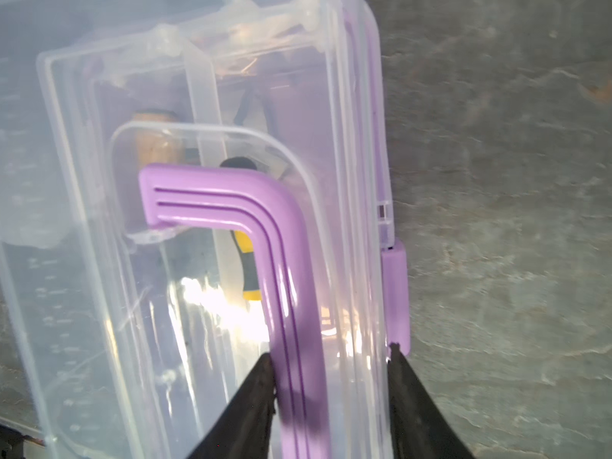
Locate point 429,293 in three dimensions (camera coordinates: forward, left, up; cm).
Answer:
(19.4, -9.7, -4.7)

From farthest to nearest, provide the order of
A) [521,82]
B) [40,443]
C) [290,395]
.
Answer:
[40,443] > [521,82] > [290,395]

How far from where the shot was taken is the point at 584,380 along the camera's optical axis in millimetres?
182

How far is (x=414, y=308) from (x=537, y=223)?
0.105 metres

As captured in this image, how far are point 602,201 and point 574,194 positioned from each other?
0.061ft

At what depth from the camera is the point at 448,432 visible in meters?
0.060

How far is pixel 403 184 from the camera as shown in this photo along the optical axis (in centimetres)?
18.5

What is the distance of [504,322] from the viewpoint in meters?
0.187

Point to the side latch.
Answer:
(395,295)

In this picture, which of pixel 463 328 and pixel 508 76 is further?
pixel 463 328

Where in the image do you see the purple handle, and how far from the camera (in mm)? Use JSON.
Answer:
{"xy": [277, 246], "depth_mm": 85}

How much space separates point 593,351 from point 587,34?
0.209m

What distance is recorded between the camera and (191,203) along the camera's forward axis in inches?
3.64

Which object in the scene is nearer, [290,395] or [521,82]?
[290,395]

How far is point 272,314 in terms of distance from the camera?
0.285 feet

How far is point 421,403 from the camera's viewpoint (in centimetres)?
6.9

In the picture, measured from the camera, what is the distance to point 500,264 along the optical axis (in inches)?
7.13

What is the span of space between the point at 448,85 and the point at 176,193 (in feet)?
0.600

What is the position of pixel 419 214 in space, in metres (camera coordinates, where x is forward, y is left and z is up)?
(0.187, -0.086, 0.011)
